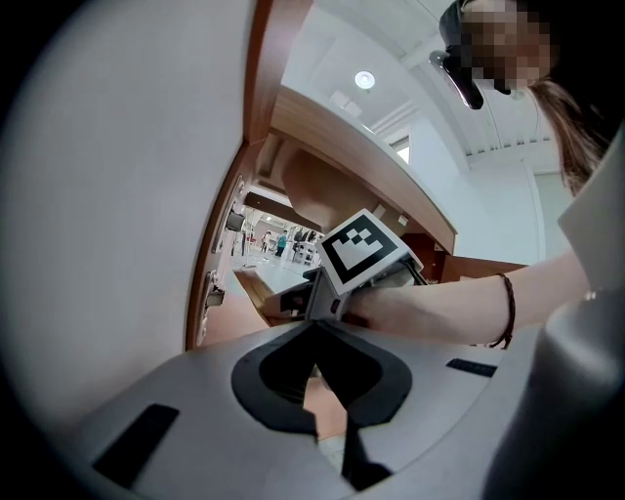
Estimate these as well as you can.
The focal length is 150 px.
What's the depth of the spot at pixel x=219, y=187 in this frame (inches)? 3.2 in or so.
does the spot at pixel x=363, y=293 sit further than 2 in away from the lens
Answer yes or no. yes
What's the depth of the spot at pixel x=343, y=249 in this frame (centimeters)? The depth is 12.6 cm.
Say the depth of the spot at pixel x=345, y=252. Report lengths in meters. The camera is 0.123 m from the spot at pixel x=345, y=252.
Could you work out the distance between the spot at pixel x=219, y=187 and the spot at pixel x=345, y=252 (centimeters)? About 10.5 cm.
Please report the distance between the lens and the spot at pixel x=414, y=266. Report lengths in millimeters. 115 mm or so.
